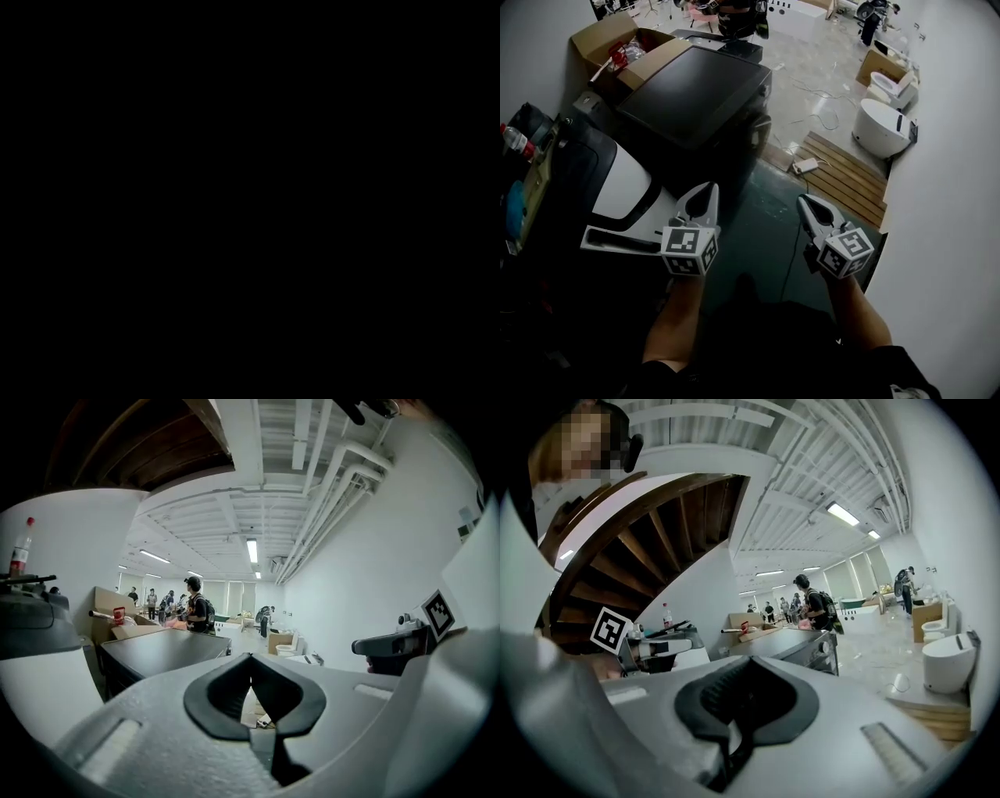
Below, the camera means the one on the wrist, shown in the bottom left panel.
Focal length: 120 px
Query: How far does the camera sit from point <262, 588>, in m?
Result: 5.241 meters.
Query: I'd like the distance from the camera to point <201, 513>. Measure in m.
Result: 1.786 meters.
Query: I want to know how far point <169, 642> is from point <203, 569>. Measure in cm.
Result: 490.0 centimeters.
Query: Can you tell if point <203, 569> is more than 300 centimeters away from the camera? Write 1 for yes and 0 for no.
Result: 1
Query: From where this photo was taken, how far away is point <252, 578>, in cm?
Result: 533.1 centimeters.
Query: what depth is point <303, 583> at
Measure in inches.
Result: 122.5 inches.
